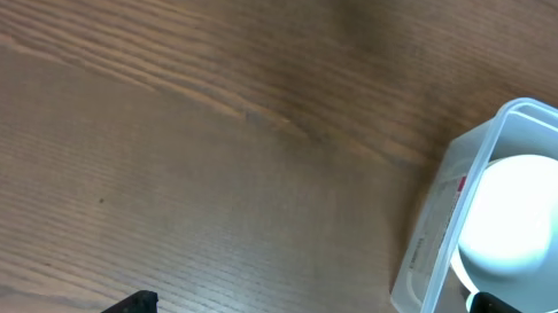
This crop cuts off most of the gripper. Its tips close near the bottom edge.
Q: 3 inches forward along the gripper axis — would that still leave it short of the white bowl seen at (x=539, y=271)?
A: yes
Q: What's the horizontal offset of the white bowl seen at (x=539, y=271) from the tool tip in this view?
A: 19.9 centimeters right
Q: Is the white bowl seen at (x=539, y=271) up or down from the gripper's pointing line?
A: down
